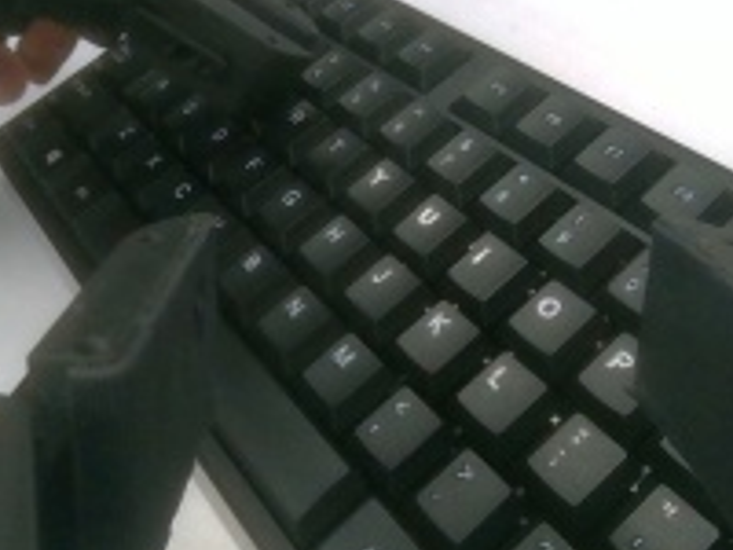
- How far does the keyboard near (426, 232) lie from the point of view of this shot?
(A) 185 mm
(B) 360 mm
(C) 95 mm
(D) 49 mm
- (A)
- Please tell me the depth of pixel (251, 64) as seen from the camera.
(A) 62 mm
(B) 91 mm
(C) 134 mm
(D) 198 mm
- (D)
- Which one is closer to the lens, pixel (448, 130) or pixel (423, 375), in this image?
(A) pixel (448, 130)
(B) pixel (423, 375)
- (B)
- depth from camera for pixel (415, 67)
(A) 408 mm
(B) 219 mm
(C) 762 mm
(D) 1423 mm
- (B)
- distance from camera to pixel (401, 196)?
(A) 194 mm
(B) 316 mm
- (A)
- What's the distance from my viewpoint to pixel (423, 97)?
(A) 109 mm
(B) 217 mm
(C) 154 mm
- (B)
- Give me the range from the camera to pixel (262, 258).
(A) 124 mm
(B) 195 mm
- (B)
